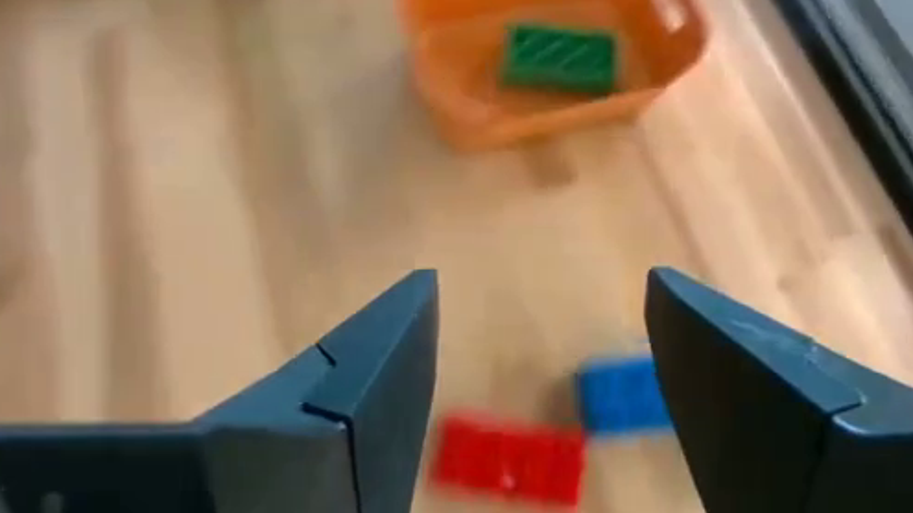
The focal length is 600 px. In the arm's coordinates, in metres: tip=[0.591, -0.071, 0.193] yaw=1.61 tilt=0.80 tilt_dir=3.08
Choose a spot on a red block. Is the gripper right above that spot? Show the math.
Red block: at (508, 456)
Spot straight below the gripper: (482, 410)
Error right in the picture ≈ 0.010 m
Error up in the picture ≈ -0.020 m
Picture right, in the arm's axes = (cos(yaw), sin(yaw)) = (cos(1.61), sin(1.61)) = (-0.039, 0.999)
Picture up, in the arm's axes = (-sin(yaw), cos(yaw)) = (-0.999, -0.039)
Move = error right × picture right + error up × picture up = 0.010 × (-0.039, 0.999) + (-0.020) × (-0.999, -0.039) = (0.020, 0.011) m
Target = tip + move = (0.591, -0.071) + (0.020, 0.011) = (0.611, -0.060) m
Length of the move = √(0.020² + 0.011²) = 0.023 m
Lined up (within 0.02 m)? 0.023 ≥ 0.02, so no
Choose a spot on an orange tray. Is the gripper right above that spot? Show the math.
Orange tray: at (465, 120)
Spot straight below the gripper: (482, 410)
Error right in the picture ≈ -0.013 m
Error up in the picture ≈ 0.136 m
Picture right, in the arm's axes = (cos(yaw), sin(yaw)) = (cos(1.61), sin(1.61)) = (-0.039, 0.999)
Picture up, in the arm's axes = (-sin(yaw), cos(yaw)) = (-0.999, -0.039)
Move = error right × picture right + error up × picture up = -0.013 × (-0.039, 0.999) + 0.136 × (-0.999, -0.039) = (-0.135, -0.018) m
Target = tip + move = (0.591, -0.071) + (-0.135, -0.018) = (0.456, -0.089) m
Length of the move = √((-0.135)² + (-0.018)²) = 0.136 m
Lined up (within 0.02 m)? 0.136 ≥ 0.02, so no
